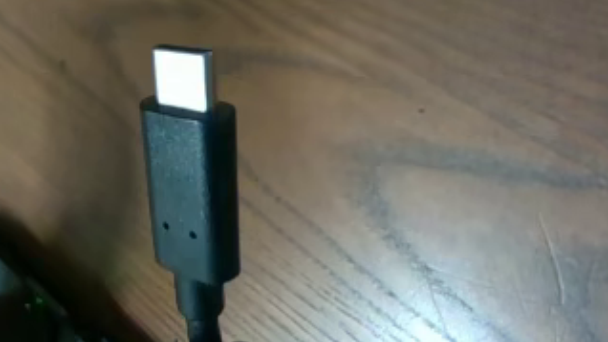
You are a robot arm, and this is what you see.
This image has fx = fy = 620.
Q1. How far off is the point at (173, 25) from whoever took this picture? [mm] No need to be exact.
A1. 355

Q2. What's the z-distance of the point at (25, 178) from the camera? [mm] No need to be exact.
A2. 421

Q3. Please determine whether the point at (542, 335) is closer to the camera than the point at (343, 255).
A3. Yes

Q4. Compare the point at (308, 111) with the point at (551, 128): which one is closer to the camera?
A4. point at (551, 128)

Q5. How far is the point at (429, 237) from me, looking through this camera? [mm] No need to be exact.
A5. 285

